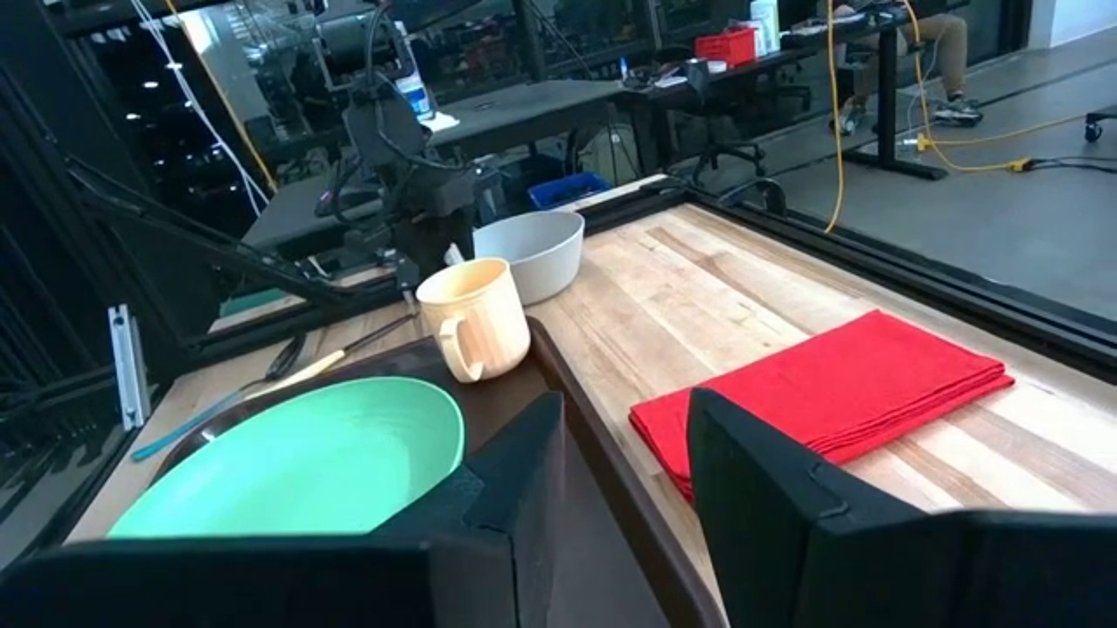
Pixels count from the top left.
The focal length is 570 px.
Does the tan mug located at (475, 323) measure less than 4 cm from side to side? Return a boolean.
False
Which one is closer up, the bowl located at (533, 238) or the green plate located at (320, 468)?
green plate
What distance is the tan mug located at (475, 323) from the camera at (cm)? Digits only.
48.0
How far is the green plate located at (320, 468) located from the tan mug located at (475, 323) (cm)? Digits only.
17.1
